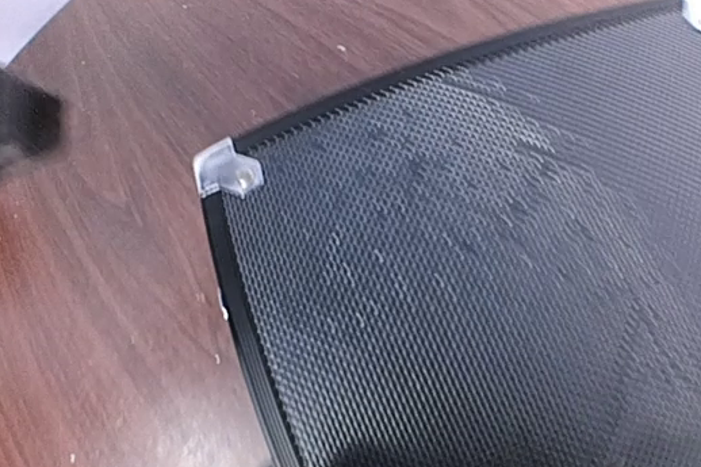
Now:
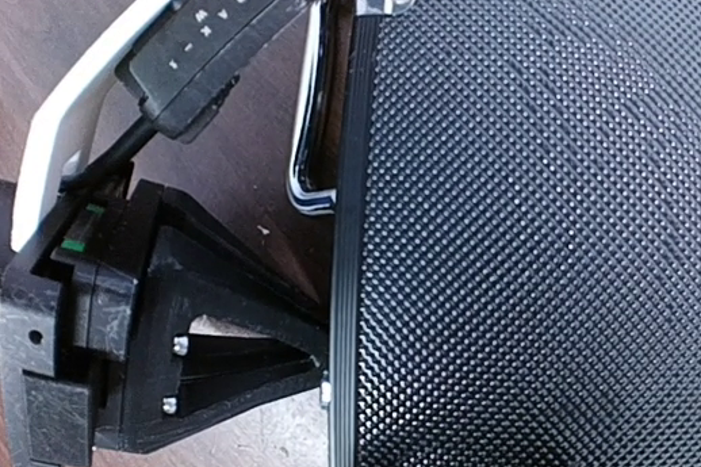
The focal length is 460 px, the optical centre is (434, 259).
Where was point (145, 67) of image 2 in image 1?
moved
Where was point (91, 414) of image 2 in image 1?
out of view
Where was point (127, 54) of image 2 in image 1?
moved
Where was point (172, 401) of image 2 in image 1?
out of view
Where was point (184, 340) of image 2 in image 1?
out of view
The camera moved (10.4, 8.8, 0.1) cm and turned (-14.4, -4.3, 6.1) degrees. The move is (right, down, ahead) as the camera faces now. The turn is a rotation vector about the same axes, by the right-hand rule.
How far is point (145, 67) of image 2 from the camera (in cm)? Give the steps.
Same point in image 1: it moved, so can't triangulate
Estimated depth ≈ 7.8 cm
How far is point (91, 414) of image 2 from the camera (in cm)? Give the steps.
Same point in image 1: out of view, so can't triangulate
Estimated depth ≈ 7.6 cm
